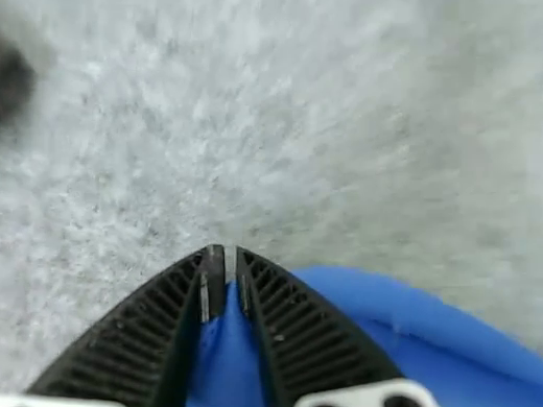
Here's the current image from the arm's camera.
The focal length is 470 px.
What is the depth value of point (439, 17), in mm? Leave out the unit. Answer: 149
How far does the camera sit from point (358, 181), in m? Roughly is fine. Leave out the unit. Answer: 0.15
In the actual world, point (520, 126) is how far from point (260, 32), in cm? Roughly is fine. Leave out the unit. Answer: 9
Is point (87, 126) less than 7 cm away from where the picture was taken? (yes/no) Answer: No
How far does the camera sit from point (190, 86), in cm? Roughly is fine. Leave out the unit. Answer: 14
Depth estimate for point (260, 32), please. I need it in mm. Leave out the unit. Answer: 139
